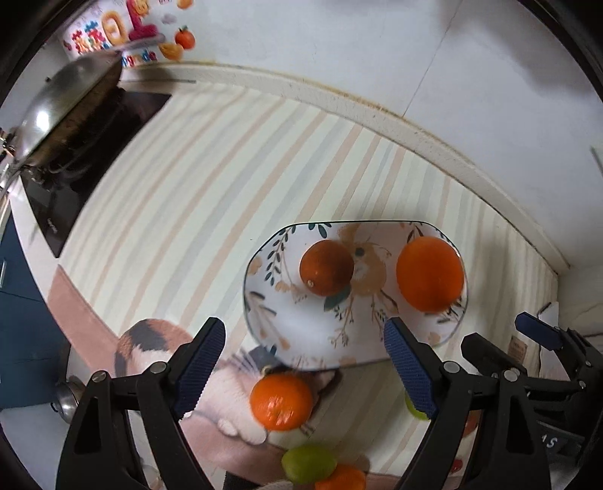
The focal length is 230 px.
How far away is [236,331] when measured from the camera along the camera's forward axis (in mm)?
246

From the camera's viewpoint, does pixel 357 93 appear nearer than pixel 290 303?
No

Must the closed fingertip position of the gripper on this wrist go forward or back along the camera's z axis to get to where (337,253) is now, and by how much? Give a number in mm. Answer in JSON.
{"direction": "forward", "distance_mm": 87}

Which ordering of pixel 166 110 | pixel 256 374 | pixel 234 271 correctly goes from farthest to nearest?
pixel 166 110 → pixel 234 271 → pixel 256 374

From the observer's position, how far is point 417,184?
31.5cm

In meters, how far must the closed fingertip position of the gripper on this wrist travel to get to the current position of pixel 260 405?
0.127

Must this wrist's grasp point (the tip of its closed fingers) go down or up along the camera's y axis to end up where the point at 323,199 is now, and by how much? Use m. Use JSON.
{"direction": "up", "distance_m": 0.108}

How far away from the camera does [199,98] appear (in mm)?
340

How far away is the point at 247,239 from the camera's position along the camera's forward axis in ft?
0.903

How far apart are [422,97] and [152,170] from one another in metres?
0.426

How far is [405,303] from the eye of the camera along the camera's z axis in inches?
10.20

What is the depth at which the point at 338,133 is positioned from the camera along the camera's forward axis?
12.97 inches

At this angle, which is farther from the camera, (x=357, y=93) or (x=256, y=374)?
(x=357, y=93)

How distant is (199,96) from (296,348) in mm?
471

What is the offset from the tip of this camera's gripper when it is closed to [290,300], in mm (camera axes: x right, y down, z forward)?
(-14, 15, 122)

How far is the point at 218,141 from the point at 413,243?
1.024 ft

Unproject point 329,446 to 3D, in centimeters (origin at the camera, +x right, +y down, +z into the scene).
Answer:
(3.2, 23.6, 21.2)

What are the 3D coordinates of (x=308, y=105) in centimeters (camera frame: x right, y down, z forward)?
(0.9, -26.2, 34.3)

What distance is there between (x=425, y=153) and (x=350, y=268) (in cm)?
26.4

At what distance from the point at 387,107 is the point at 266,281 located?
1.042 ft

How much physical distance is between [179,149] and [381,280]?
14.11 inches

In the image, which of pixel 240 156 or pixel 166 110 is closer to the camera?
pixel 240 156

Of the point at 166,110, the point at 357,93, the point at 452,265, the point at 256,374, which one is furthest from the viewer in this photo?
the point at 166,110

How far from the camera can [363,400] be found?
23.2 centimetres

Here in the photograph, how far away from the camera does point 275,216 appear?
0.937 feet

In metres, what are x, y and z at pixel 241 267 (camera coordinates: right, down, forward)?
(-0.072, 0.013, 0.266)

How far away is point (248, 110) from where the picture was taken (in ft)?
1.094
